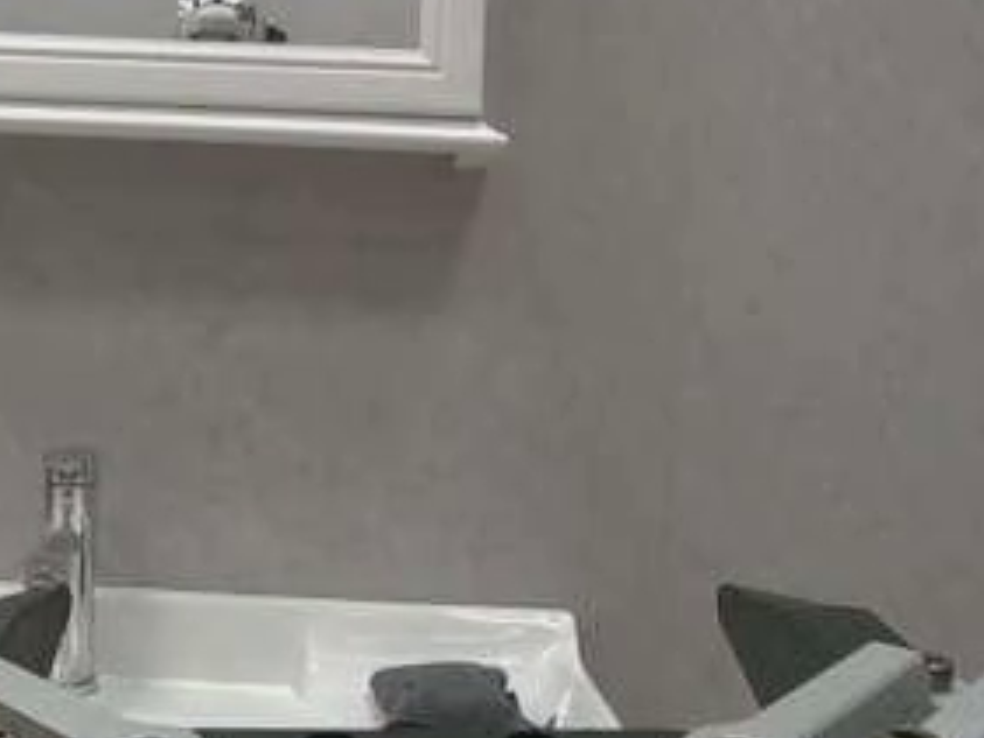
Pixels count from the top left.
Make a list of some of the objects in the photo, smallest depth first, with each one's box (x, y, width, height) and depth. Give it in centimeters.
- dark gray cloth: [371, 661, 161, 74]; 91.7 cm
- chrome faucet: [25, 448, 73, 241]; 99.3 cm

